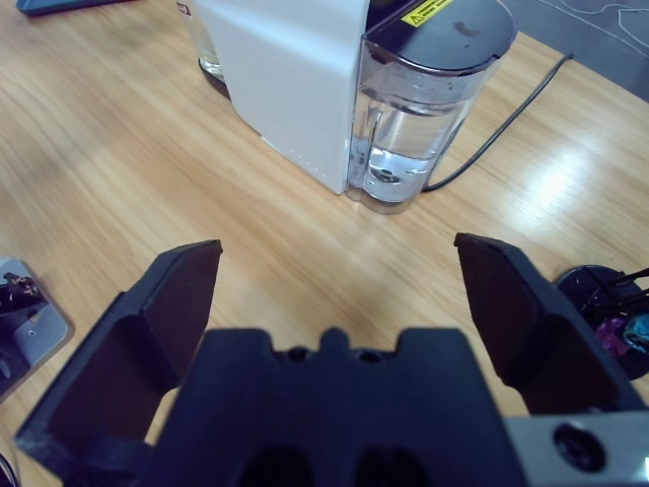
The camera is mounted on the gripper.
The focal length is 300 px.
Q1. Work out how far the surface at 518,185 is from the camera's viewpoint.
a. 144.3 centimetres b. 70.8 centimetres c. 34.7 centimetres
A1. c. 34.7 centimetres

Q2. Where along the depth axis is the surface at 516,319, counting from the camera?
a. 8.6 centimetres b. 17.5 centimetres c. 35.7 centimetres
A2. a. 8.6 centimetres

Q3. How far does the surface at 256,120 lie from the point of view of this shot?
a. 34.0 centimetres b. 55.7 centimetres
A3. a. 34.0 centimetres

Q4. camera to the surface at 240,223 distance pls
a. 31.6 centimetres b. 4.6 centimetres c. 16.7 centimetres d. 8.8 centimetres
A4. a. 31.6 centimetres

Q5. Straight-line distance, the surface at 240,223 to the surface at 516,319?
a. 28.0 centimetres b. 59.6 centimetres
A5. a. 28.0 centimetres

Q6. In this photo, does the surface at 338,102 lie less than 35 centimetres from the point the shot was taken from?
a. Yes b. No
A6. a. Yes

